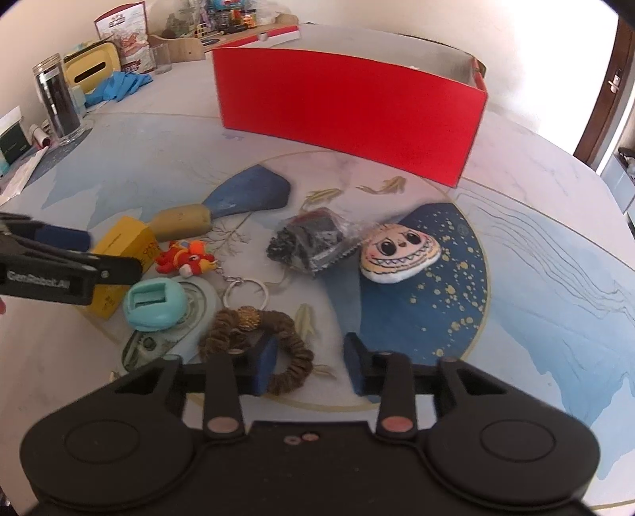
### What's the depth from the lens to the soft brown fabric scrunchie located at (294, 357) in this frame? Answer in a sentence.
The soft brown fabric scrunchie located at (294, 357) has a depth from the camera of 0.162 m.

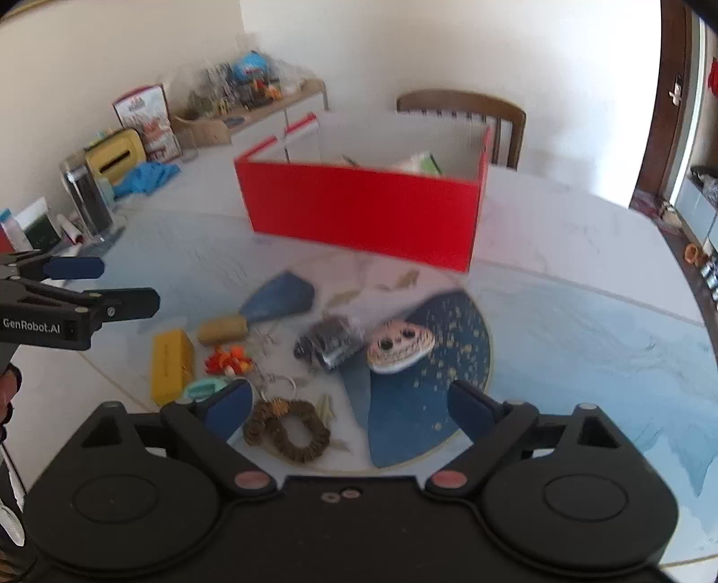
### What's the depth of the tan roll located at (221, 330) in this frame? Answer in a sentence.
The tan roll located at (221, 330) has a depth from the camera of 0.297 m.

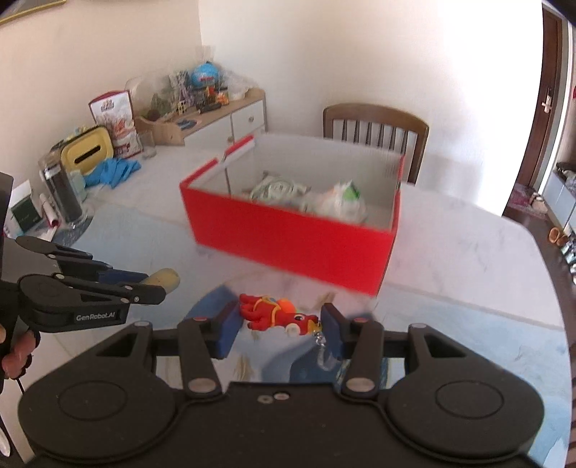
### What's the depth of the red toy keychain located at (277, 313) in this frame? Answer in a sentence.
The red toy keychain located at (277, 313) has a depth from the camera of 0.132 m.

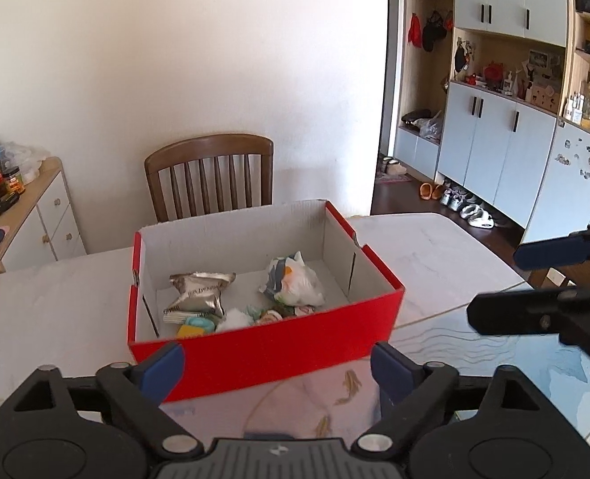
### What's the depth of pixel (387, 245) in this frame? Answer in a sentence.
Pixel (387, 245) has a depth from the camera of 0.602 m.

